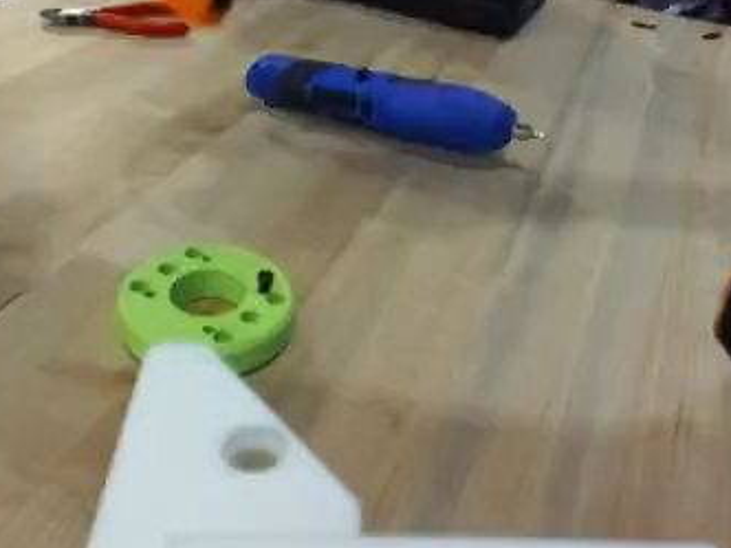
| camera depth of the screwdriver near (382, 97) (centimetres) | 57.8 |
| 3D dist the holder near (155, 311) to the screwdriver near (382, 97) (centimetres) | 26.3 |
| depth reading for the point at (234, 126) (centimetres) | 59.4 |
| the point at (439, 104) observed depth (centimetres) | 56.9 |
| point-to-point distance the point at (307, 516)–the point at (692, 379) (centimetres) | 34.9 |
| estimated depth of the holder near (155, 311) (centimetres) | 39.1 |
